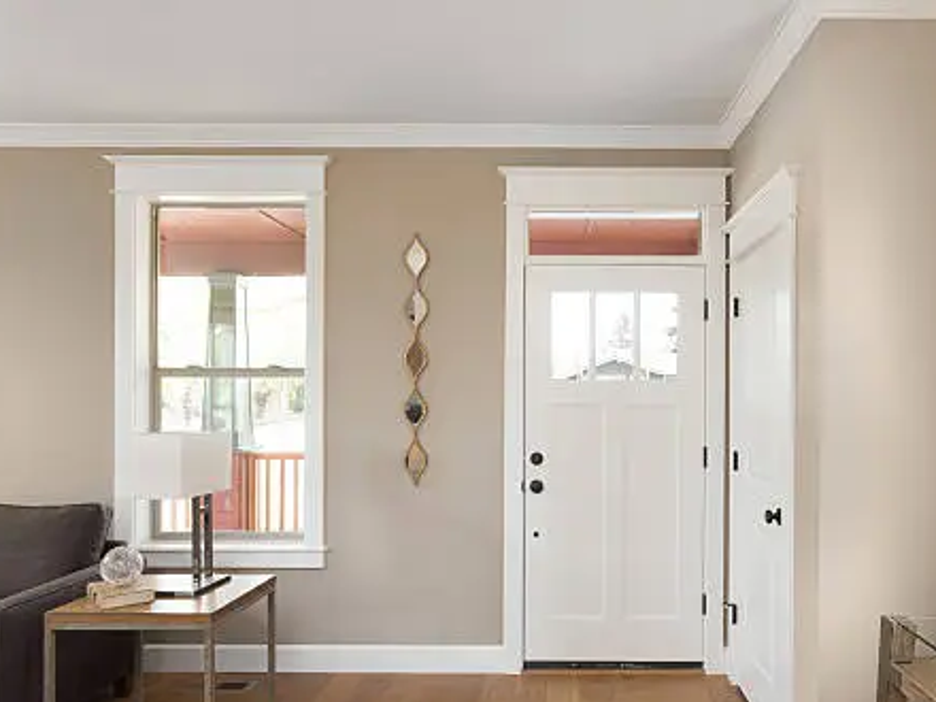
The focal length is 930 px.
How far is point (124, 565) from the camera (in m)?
3.47
